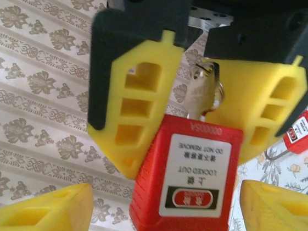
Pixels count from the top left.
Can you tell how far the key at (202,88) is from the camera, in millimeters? 103 millimeters
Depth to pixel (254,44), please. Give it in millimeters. 87 millimeters
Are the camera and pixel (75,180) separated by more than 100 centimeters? no
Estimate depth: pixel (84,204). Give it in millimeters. 89 millimeters
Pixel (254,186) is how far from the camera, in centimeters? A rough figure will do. 8 centimeters
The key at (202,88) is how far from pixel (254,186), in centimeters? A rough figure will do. 5 centimeters
